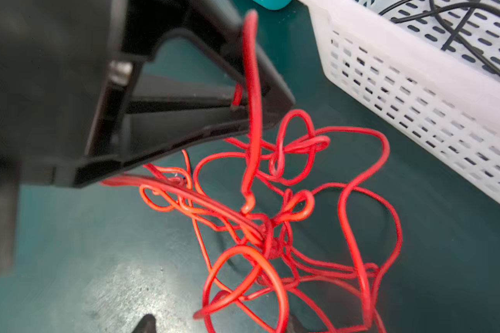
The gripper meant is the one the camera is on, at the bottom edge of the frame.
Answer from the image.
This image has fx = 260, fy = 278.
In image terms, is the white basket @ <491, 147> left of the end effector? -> nope
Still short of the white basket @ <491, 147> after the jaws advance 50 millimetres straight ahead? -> yep
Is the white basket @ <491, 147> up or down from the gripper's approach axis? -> up
